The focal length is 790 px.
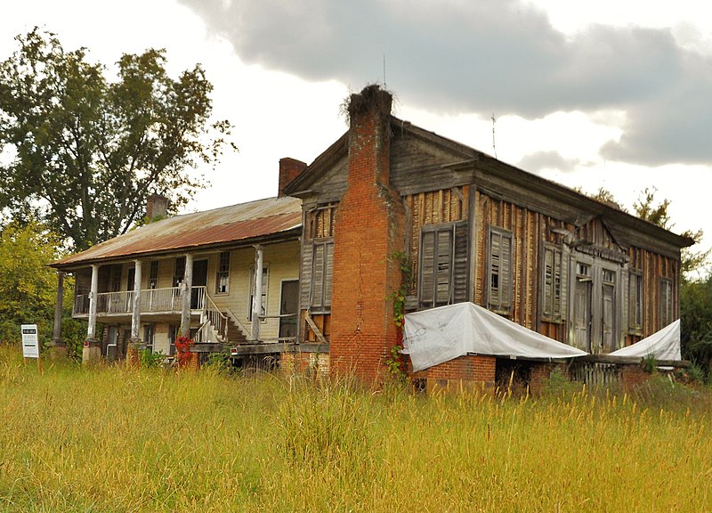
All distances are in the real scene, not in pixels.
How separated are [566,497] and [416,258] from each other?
1103 centimetres

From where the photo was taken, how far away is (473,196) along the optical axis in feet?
54.2

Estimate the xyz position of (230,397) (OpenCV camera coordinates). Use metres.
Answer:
(-1.99, 2.23, 12.52)

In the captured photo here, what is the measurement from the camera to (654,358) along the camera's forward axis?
19.2 metres

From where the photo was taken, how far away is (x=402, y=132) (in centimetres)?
1788

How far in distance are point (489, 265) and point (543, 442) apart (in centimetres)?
915

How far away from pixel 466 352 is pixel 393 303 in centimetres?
211

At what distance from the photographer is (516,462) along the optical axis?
7.24 meters

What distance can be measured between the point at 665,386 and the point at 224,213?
19202 millimetres

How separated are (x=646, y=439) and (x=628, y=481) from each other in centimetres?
200

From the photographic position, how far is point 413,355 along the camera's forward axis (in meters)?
16.6

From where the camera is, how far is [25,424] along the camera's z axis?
960 centimetres

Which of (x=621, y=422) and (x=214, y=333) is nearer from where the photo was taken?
(x=621, y=422)

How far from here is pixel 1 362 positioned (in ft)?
62.5

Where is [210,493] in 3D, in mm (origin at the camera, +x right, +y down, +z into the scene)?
(-1285, 2094, 6980)

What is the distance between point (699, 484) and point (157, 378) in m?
9.63

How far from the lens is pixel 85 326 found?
35312mm

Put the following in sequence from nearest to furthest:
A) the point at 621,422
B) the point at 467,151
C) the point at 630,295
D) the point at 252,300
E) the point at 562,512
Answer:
the point at 562,512
the point at 621,422
the point at 467,151
the point at 630,295
the point at 252,300

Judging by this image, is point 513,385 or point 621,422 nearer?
point 621,422

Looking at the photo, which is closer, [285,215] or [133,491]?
[133,491]

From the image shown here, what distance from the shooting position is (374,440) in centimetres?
819

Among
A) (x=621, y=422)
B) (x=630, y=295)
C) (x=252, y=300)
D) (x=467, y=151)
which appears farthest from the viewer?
(x=252, y=300)

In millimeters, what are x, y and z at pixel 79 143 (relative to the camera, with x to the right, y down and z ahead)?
(-15006, -6113, 42938)
